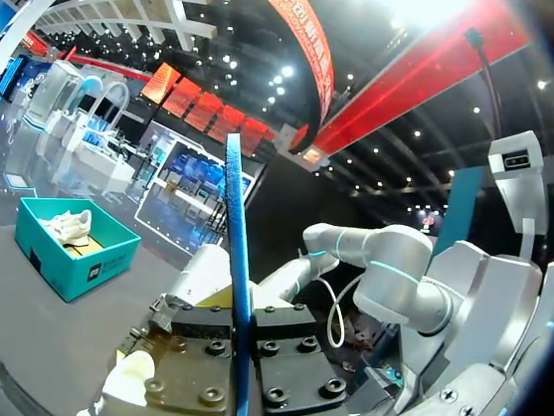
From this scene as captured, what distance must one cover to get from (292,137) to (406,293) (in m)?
6.727

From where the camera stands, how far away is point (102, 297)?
403 millimetres

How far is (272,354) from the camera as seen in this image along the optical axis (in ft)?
0.222

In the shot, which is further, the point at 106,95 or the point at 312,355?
the point at 106,95

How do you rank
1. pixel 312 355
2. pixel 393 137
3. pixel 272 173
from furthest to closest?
pixel 393 137 → pixel 272 173 → pixel 312 355

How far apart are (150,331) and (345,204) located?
91.71 inches

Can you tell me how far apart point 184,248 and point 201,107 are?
4.620 m

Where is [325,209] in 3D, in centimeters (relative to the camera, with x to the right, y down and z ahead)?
(54.9, 1.6, 233.2)

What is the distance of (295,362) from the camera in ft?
0.207

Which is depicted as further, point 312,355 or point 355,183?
point 355,183

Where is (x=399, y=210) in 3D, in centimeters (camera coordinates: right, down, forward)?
(454.5, 8.9, 685.1)

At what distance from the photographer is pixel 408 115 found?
13.737 feet

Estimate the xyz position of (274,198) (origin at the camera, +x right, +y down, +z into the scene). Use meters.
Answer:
(-0.032, -0.102, 2.266)

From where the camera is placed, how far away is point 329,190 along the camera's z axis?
2339mm

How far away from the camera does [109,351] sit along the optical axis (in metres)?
0.266

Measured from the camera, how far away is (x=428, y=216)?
592.2cm

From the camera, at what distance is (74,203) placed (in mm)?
498

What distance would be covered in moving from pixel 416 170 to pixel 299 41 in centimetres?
504.8

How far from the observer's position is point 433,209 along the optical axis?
587.1cm

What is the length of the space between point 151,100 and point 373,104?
647.4 cm

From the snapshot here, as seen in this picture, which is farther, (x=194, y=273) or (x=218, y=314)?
(x=194, y=273)

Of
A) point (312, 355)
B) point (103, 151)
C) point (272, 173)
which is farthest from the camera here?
point (103, 151)

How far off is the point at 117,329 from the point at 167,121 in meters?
6.835
